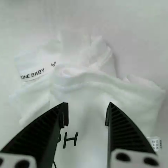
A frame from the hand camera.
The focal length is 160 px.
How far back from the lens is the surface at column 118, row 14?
Around 16.4 centimetres.
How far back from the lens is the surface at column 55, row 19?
Around 17.0 centimetres.
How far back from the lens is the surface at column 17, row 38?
Around 18.0 centimetres.
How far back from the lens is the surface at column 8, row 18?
Around 17.3 centimetres.
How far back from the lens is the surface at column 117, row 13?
Around 16.4 centimetres.
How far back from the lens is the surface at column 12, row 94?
Around 20.5 centimetres.
